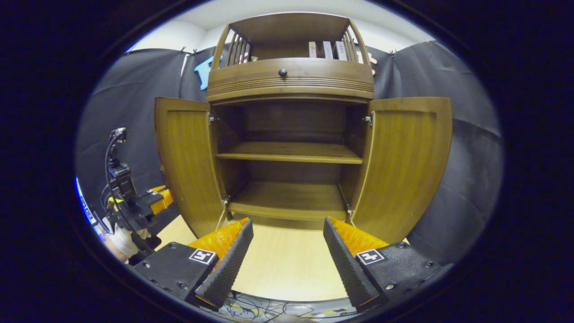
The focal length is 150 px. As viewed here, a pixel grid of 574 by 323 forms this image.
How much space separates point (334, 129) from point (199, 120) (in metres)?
0.672

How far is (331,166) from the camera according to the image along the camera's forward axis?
2.756 ft

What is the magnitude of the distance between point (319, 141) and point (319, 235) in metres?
0.565

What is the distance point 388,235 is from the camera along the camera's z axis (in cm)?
26.1

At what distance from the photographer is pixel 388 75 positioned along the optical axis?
0.723m

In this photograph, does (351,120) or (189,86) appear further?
(189,86)

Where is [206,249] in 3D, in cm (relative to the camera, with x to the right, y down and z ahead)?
(-6.3, 7.4, 7.8)

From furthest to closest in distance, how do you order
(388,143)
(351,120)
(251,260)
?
1. (351,120)
2. (251,260)
3. (388,143)

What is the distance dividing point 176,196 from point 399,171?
56.7 centimetres

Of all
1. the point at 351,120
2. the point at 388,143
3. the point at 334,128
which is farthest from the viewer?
the point at 334,128

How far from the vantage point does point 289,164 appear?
866 millimetres

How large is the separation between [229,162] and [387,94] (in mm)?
1251

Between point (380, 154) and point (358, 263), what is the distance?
370 millimetres

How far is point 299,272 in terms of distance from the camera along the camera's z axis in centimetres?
36.9

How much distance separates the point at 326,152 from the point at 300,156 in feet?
0.402

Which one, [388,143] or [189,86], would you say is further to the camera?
[189,86]

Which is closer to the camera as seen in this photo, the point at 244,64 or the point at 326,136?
the point at 244,64

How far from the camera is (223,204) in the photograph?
0.581 metres

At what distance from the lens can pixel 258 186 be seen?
83.5 cm

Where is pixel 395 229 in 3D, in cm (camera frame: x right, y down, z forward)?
(26.2, 17.7, 23.7)

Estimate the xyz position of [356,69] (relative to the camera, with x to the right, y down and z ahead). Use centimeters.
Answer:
(22.7, -35.8, 32.6)

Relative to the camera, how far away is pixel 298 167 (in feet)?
2.847

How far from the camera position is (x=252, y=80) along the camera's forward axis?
1.246 feet
